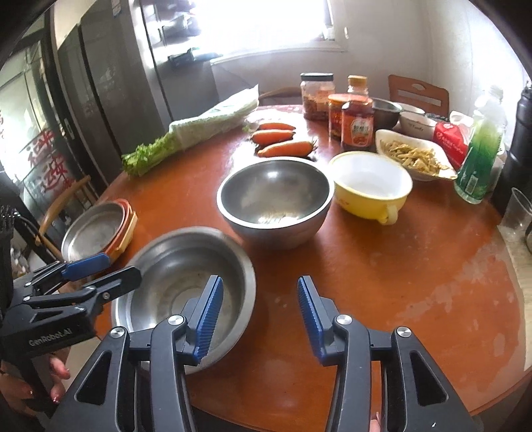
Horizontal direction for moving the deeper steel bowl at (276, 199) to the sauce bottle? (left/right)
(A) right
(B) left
A
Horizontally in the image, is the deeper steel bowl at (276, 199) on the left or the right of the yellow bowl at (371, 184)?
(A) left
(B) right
A
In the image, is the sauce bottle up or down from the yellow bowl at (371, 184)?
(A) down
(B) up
B
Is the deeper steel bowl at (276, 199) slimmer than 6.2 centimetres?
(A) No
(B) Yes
A
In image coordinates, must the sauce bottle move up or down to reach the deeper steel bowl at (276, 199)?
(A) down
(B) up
A
